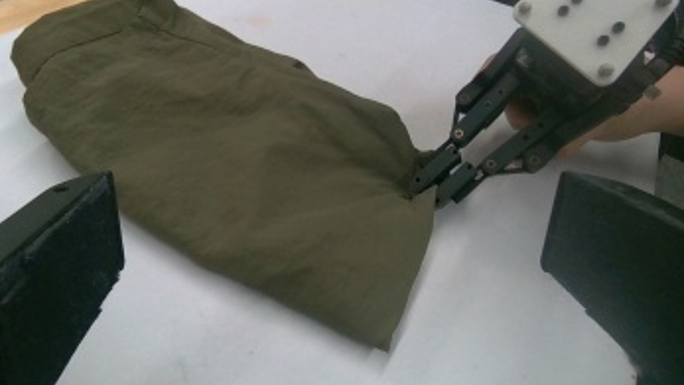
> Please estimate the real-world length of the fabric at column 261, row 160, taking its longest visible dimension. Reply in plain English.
It comes to about 279 millimetres.
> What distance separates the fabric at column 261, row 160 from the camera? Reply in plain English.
Looks like 245 millimetres.
